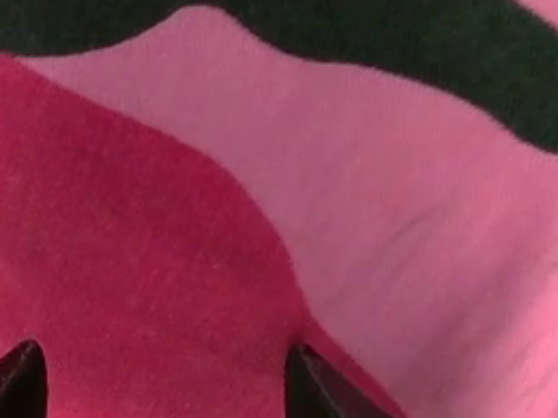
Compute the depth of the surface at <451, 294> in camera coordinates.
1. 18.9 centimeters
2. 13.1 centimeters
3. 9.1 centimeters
2
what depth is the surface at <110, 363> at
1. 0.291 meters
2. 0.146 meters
2
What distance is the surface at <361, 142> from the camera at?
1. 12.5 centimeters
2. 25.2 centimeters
1
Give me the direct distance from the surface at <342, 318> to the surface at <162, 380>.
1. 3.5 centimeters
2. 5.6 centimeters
1
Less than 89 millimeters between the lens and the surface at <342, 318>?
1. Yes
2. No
2
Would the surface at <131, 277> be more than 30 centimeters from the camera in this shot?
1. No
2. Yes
1
